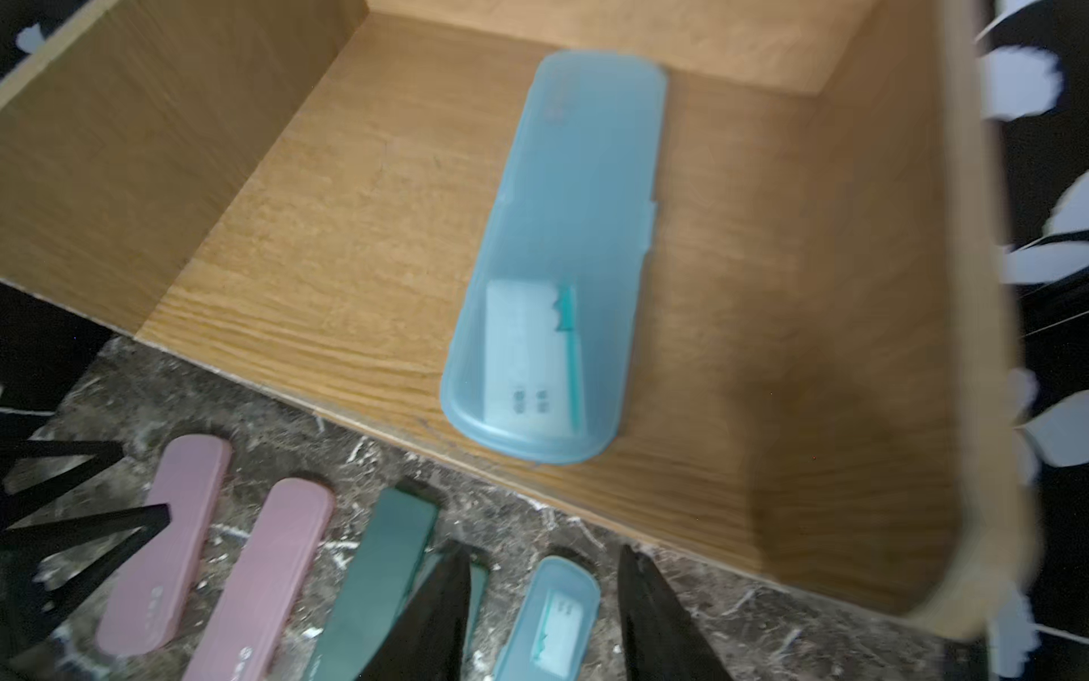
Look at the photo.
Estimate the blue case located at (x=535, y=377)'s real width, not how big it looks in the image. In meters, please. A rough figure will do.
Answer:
Around 0.07m across.
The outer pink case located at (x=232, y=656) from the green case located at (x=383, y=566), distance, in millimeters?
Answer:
approx 182mm
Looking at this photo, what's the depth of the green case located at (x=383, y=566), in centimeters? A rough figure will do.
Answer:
The depth is 42cm.
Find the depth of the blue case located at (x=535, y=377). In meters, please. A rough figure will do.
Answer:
The depth is 0.16m.
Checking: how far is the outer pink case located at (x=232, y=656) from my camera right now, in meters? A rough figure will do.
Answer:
Roughly 0.41m from the viewpoint.
